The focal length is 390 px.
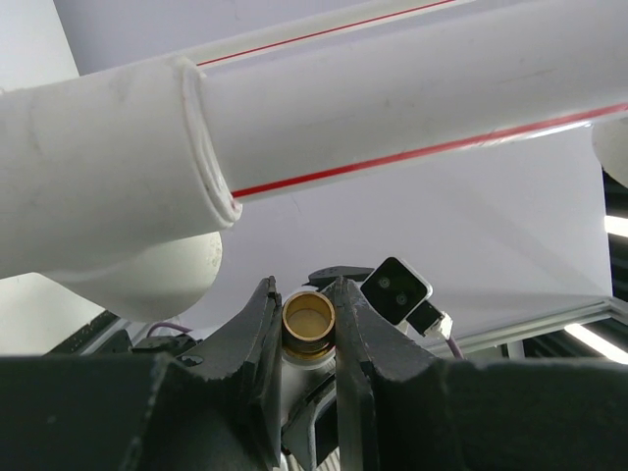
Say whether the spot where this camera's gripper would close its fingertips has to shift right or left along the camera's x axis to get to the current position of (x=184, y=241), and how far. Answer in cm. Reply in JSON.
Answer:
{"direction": "left", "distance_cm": 2.8}

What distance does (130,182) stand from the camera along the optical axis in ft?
0.200

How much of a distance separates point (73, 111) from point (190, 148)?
0.020 m

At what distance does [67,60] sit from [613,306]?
1194 millimetres

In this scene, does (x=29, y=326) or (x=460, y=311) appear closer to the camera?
(x=29, y=326)

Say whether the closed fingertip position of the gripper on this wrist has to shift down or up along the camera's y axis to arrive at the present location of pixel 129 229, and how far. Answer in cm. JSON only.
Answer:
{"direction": "up", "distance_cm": 1.9}

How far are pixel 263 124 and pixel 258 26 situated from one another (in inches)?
28.89

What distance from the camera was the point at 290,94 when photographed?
2.47 inches

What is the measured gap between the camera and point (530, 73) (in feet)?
0.203

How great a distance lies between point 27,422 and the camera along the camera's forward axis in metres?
0.030

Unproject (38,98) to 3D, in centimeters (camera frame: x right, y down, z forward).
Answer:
(-4.5, -2.3, 6.2)

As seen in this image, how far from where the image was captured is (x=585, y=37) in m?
0.062

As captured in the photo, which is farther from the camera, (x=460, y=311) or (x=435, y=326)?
(x=460, y=311)

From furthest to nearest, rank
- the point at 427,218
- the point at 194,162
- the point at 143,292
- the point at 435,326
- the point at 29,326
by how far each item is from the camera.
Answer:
1. the point at 427,218
2. the point at 29,326
3. the point at 435,326
4. the point at 143,292
5. the point at 194,162

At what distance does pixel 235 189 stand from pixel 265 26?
2.407 feet

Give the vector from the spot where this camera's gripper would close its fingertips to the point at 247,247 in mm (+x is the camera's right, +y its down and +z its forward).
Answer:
(-137, -5, 639)

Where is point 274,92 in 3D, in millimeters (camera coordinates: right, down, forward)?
(-7, -24, 63)

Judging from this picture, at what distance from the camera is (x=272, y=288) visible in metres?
0.127

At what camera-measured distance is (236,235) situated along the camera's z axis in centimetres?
78.1

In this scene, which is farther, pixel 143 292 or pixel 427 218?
pixel 427 218

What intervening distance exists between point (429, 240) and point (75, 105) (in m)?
0.791

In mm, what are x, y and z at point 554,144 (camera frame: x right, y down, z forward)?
(480, -195, 766)

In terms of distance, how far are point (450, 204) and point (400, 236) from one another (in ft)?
0.396

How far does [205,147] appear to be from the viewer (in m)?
0.061

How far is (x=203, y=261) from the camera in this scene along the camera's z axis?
0.098 meters

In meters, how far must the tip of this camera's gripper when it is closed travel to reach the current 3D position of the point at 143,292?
0.073

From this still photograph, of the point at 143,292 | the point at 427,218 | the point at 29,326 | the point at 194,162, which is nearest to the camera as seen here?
the point at 194,162
